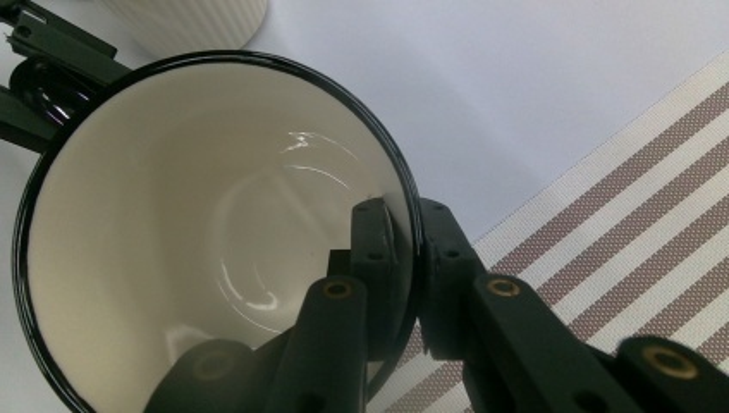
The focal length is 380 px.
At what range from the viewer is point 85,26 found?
0.781ft

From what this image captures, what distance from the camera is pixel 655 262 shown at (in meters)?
0.19

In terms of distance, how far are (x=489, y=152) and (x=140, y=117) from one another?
17.7 centimetres

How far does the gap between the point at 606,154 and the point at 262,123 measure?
0.638 feet

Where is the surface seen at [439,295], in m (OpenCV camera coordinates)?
(0.015, 0.018, 0.075)

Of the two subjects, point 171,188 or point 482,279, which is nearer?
point 482,279

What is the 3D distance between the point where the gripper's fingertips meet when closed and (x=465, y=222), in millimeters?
100

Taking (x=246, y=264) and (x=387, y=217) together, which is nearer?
(x=387, y=217)

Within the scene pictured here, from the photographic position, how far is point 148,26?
0.18 meters

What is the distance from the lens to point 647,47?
218 mm

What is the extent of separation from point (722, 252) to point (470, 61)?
0.549ft

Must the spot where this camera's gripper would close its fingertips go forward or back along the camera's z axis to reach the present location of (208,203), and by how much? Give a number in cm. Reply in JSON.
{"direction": "forward", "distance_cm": 1.9}

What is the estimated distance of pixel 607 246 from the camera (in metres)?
0.20

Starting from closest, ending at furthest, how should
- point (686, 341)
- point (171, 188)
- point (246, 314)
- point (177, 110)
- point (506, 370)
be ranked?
point (506, 370) < point (177, 110) < point (171, 188) < point (246, 314) < point (686, 341)

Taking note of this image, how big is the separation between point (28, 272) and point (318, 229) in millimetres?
109

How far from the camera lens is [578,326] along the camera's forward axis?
18.8 cm

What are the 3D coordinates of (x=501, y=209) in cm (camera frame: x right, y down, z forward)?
(7.4, 0.2, 20.2)

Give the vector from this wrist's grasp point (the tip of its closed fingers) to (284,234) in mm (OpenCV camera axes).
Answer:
(-44, 6, 54)

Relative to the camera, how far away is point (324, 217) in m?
0.17

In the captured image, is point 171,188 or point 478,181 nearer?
point 171,188

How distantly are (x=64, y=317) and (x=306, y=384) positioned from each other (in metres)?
0.05

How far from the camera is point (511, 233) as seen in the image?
19.9 centimetres

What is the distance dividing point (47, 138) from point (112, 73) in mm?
27

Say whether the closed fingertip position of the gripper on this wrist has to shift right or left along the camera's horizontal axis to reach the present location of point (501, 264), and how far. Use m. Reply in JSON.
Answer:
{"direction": "right", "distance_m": 0.063}

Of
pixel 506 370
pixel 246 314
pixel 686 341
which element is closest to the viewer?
pixel 506 370

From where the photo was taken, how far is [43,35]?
10.5 centimetres

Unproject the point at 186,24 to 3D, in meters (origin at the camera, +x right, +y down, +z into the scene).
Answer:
(-0.090, -0.092, 0.189)
